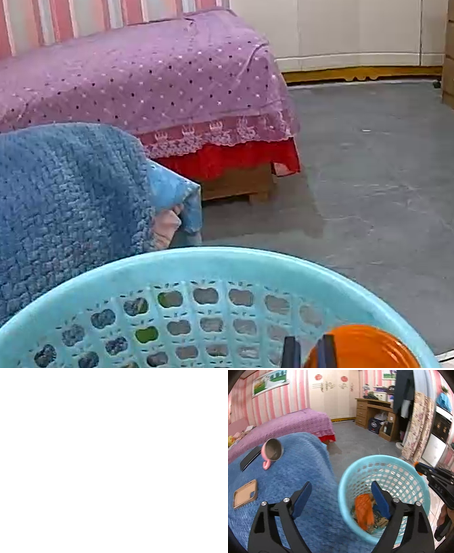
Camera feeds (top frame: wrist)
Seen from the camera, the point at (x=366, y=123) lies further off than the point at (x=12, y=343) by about one hundred sixty-one centimetres.
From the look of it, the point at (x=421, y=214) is one hundred eleven centimetres from the camera.
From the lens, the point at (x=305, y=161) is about one hundred fifty-two centimetres away.
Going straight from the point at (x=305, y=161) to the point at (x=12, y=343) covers one hundred thirty-nine centimetres.
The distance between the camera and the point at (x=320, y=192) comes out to one hundred thirty centimetres.
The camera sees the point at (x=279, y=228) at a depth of one hundred fifteen centimetres.
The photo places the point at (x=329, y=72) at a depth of two hundred forty-six centimetres.
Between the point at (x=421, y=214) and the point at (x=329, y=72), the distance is one hundred fifty-six centimetres.
